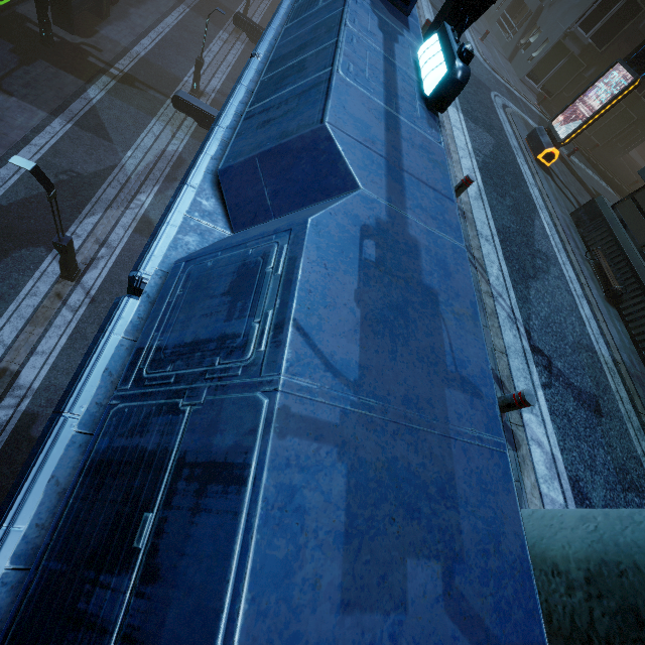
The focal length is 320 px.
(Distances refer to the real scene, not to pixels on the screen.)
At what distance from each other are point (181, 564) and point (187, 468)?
272 mm

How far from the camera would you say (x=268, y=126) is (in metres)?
2.54

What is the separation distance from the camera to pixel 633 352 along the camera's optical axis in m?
8.61

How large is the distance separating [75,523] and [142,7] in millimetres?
37596

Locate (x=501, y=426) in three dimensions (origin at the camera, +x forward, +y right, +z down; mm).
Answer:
(1607, 892, 520)

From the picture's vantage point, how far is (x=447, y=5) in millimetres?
5480

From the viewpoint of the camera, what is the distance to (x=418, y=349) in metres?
1.57

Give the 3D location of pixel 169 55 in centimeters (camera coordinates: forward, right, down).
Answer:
(2431, -1151, -2010)

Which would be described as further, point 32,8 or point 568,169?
point 32,8

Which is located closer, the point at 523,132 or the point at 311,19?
the point at 311,19

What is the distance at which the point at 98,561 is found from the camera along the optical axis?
3.47ft

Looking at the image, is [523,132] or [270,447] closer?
[270,447]

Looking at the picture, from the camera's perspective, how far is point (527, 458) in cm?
466

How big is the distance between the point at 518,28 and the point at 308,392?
118 feet

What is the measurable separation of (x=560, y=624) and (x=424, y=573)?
1.06 m

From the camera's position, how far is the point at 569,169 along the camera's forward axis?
616 inches

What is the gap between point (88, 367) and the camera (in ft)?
9.00

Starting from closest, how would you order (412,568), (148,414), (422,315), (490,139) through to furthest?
1. (412,568)
2. (148,414)
3. (422,315)
4. (490,139)

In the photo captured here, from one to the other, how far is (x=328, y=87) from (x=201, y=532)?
2.87 m

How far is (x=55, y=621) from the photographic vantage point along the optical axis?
1007 mm

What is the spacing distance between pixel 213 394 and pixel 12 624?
96cm

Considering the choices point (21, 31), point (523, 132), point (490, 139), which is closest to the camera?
point (490, 139)

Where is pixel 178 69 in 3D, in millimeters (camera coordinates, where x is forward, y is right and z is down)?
(24141, -10750, -18973)
